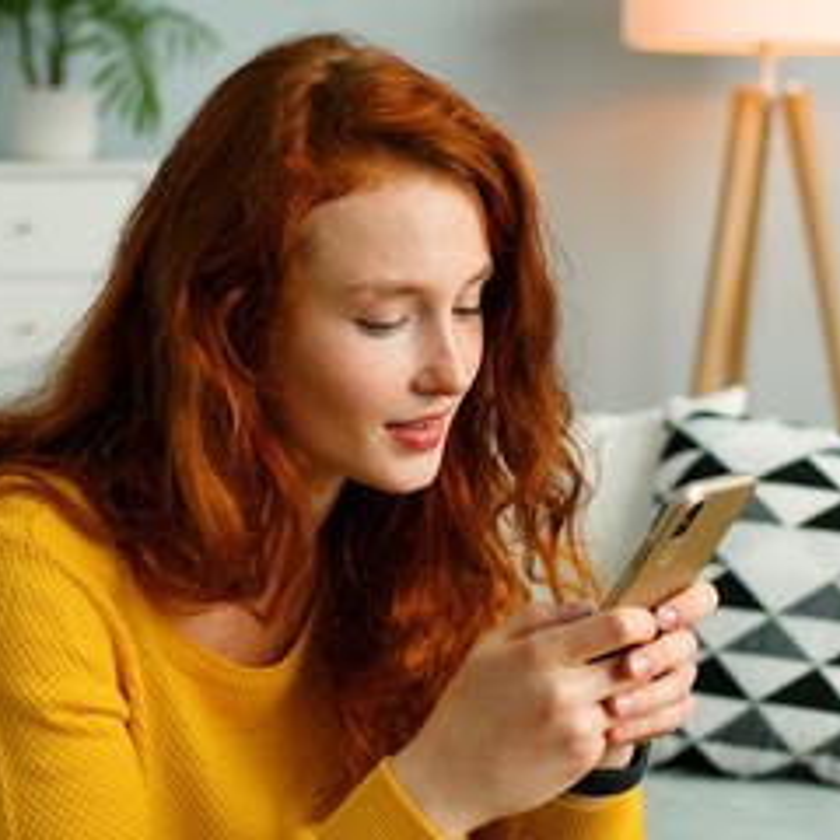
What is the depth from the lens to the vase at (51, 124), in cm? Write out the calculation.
Opposite edges: (15, 126), (99, 126)
True size parallel to the image plane ≈ 15.4 cm
Size in the image = 99 - 15 = 84 px
Focal length ≈ 2260 px
Distance = focal length × true size / size in the image = 2260 × 15.4 / 84 = 414.3 cm
